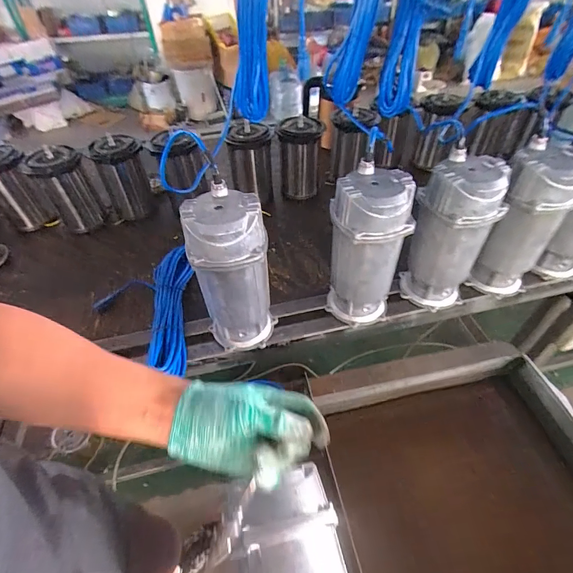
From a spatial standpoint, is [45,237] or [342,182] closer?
[342,182]

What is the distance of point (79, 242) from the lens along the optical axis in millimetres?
1052

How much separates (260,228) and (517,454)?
622mm

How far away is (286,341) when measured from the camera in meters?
0.716

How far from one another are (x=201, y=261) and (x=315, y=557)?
15.78 inches

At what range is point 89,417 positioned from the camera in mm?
347

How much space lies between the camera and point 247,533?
1.249ft

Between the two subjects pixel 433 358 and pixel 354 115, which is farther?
pixel 354 115

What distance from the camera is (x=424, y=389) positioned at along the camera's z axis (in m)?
0.702

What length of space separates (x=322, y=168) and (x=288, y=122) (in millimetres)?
268

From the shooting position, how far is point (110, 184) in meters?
0.976

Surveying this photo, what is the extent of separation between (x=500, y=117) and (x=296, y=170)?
66.3 centimetres

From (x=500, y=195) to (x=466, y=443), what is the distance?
0.467 metres

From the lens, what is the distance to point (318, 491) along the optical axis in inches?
16.89

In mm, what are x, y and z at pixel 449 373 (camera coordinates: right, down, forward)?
(318, 170, 673)

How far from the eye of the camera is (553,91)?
995mm

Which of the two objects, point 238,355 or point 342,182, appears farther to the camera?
point 238,355

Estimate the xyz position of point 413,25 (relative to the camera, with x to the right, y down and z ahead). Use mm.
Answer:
(260, -533, 706)

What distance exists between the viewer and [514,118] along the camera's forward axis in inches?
43.16

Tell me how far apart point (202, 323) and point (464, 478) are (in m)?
0.602

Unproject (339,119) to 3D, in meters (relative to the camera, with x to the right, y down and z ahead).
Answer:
(0.155, -0.486, 1.005)

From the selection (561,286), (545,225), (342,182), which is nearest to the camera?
(342,182)

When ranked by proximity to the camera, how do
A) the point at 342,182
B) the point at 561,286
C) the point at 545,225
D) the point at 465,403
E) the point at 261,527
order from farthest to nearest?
the point at 561,286, the point at 465,403, the point at 545,225, the point at 342,182, the point at 261,527
